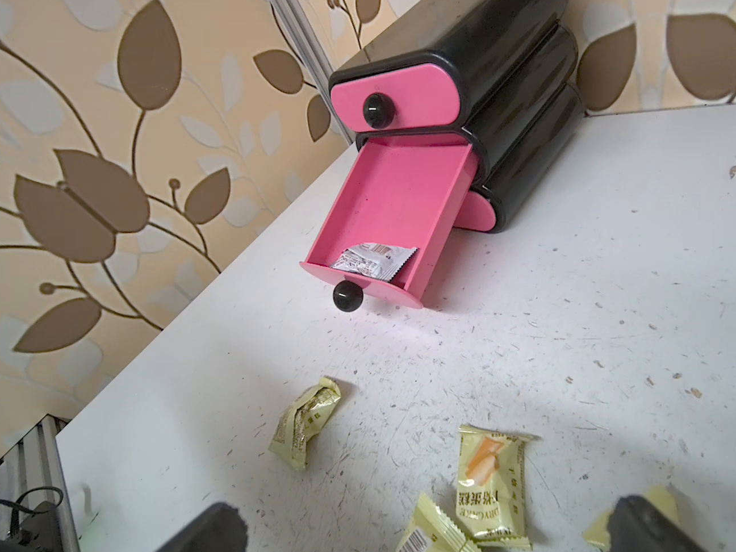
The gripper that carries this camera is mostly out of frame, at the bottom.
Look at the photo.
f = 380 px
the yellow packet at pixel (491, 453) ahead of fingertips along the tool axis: 0.126m
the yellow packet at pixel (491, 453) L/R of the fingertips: right
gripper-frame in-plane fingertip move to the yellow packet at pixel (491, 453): right by 0.048m / down by 0.106m
